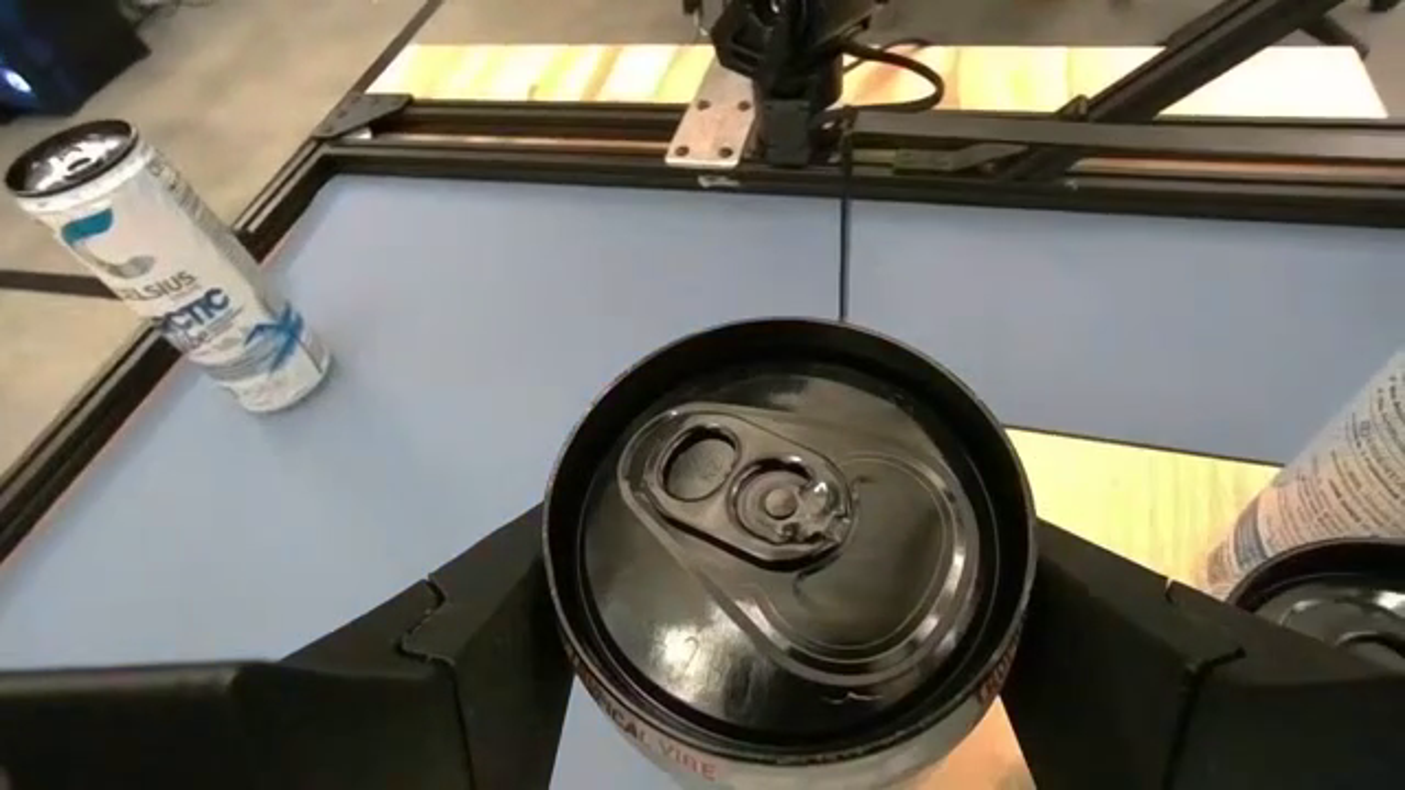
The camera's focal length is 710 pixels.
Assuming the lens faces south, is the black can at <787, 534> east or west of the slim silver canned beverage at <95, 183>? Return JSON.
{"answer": "west"}
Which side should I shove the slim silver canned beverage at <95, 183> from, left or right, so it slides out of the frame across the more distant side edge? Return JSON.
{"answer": "left"}
